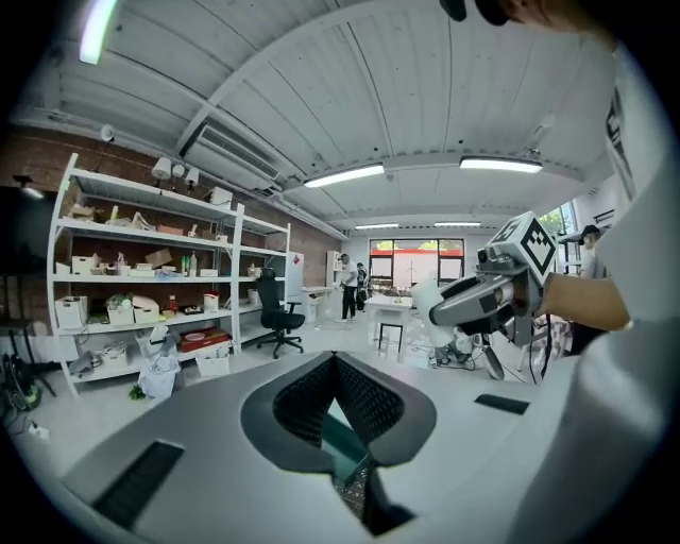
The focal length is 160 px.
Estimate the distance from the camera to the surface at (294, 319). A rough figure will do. 2.1m.
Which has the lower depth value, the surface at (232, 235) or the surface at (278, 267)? Going with the surface at (232, 235).
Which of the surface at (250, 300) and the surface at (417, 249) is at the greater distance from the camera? That's the surface at (417, 249).
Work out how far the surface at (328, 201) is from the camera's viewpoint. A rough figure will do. It's 3.6m away.
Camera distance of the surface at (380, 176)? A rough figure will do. Somewhere near 2.5m.
